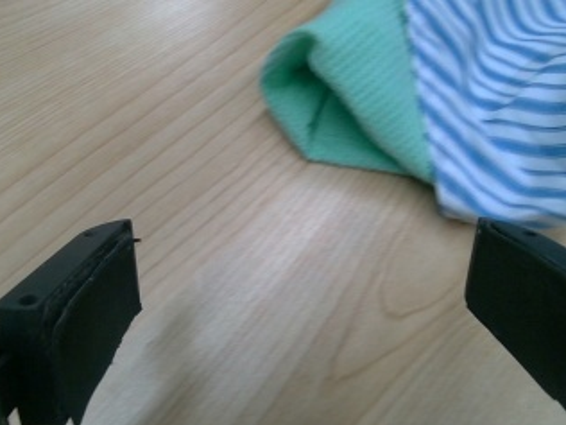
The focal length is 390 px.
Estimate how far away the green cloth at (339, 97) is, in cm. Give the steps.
Physical size ≈ 5.7 cm
Edge pixels: (268, 111), (415, 84)
Size in the image = √((415 - 268)² + (111 - 84)²) = 149 px
Depth = focal length · physical size / size in the image = 390 · 5.7 / 149 = 14.9 cm
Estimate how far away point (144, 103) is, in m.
0.165
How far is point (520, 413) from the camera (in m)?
0.117
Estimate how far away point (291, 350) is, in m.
0.124
